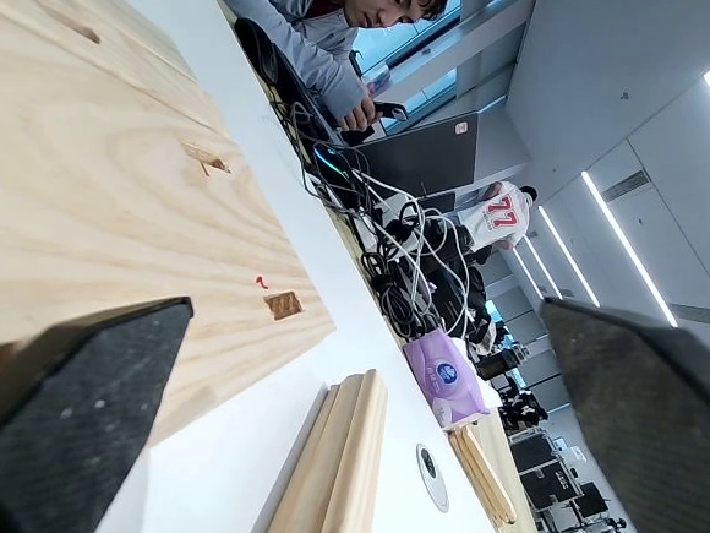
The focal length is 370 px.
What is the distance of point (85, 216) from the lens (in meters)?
0.108

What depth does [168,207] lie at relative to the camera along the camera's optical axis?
0.490 feet

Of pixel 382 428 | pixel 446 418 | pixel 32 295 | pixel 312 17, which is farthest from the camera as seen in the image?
pixel 312 17

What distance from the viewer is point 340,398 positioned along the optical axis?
20.8 centimetres

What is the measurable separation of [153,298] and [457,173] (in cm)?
78.5

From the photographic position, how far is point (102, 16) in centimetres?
19.3

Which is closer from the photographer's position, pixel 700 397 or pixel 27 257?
pixel 700 397

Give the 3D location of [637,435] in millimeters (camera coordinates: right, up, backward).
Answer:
(47, -28, -60)

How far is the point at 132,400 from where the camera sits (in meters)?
0.069

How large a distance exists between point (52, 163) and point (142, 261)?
3.5cm

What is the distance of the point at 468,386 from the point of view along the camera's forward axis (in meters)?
0.471

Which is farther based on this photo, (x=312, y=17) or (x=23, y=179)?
(x=312, y=17)

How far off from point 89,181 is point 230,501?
11.6cm

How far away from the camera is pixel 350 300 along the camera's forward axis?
0.383 meters

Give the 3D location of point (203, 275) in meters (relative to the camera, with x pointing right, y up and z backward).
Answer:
(-0.058, -0.003, -0.144)

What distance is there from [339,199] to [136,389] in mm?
529

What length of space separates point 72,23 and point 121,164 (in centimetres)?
8.0

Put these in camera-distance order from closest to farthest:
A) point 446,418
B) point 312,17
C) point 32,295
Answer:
point 32,295
point 446,418
point 312,17

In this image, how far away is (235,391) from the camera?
12.7 centimetres

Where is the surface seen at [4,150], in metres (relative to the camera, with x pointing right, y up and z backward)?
(-0.088, 0.029, -0.096)

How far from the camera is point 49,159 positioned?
4.25 inches

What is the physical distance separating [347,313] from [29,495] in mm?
305

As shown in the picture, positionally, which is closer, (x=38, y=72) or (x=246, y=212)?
(x=38, y=72)
